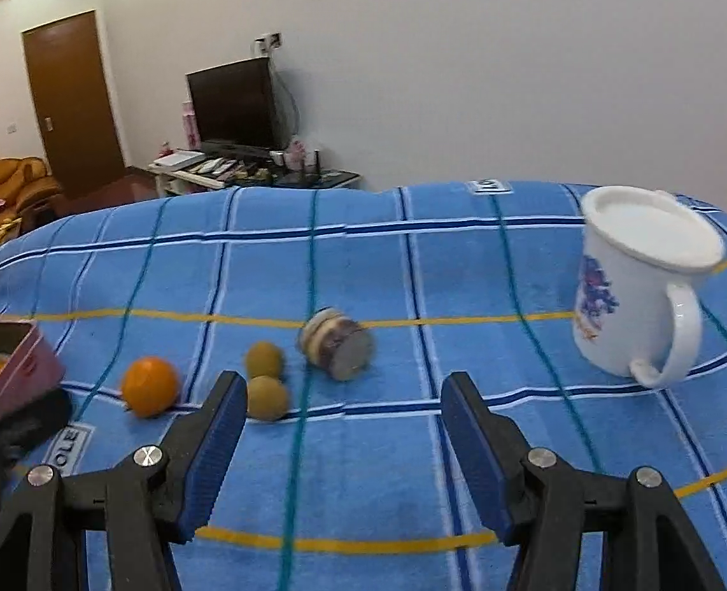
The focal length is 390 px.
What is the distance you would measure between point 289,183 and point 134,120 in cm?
275.8

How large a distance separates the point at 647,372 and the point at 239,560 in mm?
241

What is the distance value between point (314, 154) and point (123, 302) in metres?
1.331

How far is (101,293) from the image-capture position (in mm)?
294

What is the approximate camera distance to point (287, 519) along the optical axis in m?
0.158

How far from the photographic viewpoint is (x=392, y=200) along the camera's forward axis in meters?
0.313

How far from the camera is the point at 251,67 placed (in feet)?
4.805

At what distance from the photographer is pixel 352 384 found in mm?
229

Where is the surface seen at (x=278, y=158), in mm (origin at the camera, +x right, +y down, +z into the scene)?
(-352, -573, 1539)

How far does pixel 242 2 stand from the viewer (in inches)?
57.35

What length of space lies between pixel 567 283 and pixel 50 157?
14.825 ft

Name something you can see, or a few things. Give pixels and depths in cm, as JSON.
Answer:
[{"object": "white mug", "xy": [640, 285], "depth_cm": 17.0}, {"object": "pink tin", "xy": [13, 374], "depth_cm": 18.3}]

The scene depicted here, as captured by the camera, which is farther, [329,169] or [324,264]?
[329,169]

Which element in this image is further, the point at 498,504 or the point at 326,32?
the point at 326,32

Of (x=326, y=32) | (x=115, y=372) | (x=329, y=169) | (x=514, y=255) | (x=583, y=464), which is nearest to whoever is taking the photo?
(x=583, y=464)

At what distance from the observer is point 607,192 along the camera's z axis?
8.31 inches

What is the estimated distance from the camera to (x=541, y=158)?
103.8cm

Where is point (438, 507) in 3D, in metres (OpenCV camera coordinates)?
(0.035, 0.096, 0.158)
